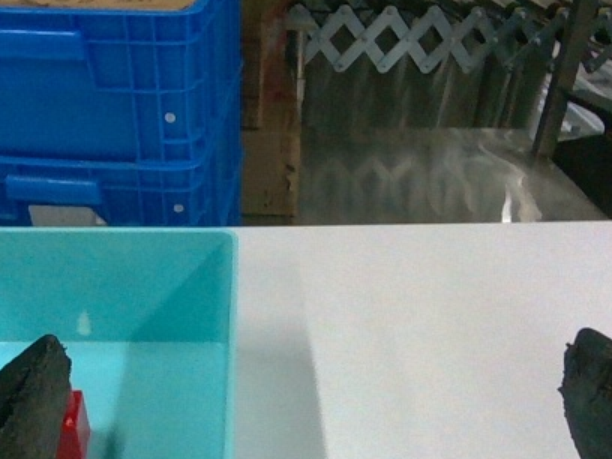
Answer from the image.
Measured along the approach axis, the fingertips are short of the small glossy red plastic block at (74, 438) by 165 mm.
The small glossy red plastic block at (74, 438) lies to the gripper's left.
